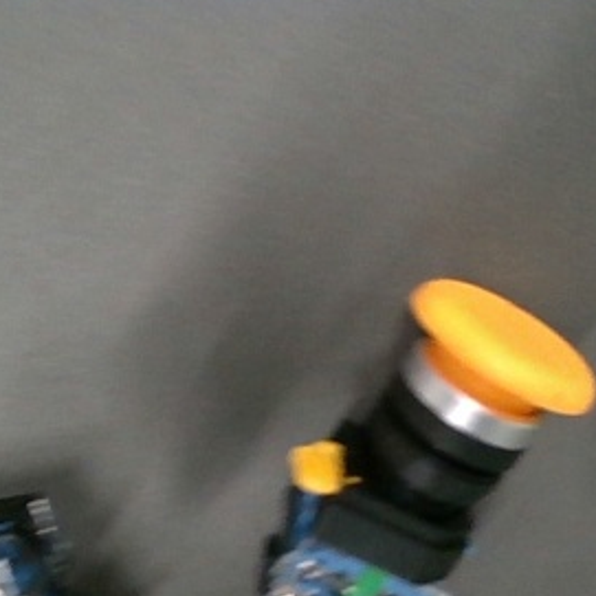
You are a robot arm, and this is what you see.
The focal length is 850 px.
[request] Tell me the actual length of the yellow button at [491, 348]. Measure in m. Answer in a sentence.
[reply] The longest measurement of the yellow button at [491, 348] is around 0.038 m.
